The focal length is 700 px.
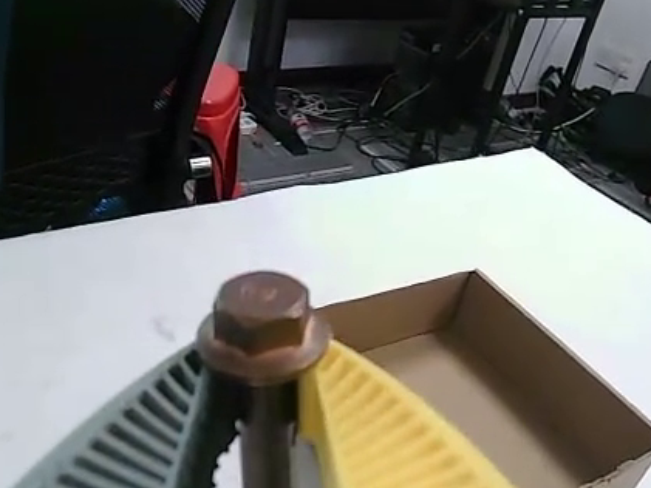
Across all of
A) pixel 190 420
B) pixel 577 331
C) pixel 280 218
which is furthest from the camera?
pixel 280 218

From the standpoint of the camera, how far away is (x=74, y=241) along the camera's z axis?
20.03 inches

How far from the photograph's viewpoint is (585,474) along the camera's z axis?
1.348 feet

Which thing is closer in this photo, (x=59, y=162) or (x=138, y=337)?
(x=138, y=337)

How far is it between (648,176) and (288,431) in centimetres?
201.9

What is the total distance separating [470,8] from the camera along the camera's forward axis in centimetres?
252.1

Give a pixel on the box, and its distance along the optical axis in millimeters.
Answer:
[610,437], 406 millimeters

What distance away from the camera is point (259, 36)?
2.679 metres

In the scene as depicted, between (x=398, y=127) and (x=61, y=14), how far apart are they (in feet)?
7.739

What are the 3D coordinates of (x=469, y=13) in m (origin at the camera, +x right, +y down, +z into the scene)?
(0.527, -0.847, 2.532)

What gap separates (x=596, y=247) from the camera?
635 millimetres

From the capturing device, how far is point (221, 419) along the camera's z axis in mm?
111

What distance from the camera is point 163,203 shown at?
2.906 ft

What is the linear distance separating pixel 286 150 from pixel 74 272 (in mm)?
2064

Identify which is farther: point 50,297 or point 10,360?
point 50,297

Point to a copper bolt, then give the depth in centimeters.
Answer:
[263,328], 11.2 centimeters

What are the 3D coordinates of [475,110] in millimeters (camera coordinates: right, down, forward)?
(589, -526, 2737)

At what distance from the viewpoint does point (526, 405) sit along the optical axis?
445 millimetres

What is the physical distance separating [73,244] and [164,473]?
445 millimetres
